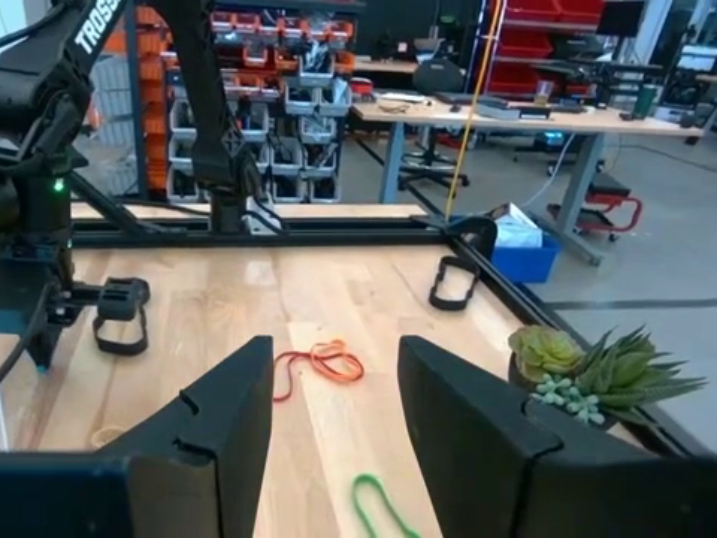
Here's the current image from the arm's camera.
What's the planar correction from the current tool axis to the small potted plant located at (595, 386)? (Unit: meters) right: 0.236; down: 0.167
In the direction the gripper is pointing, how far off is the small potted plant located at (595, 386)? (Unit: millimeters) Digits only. 234
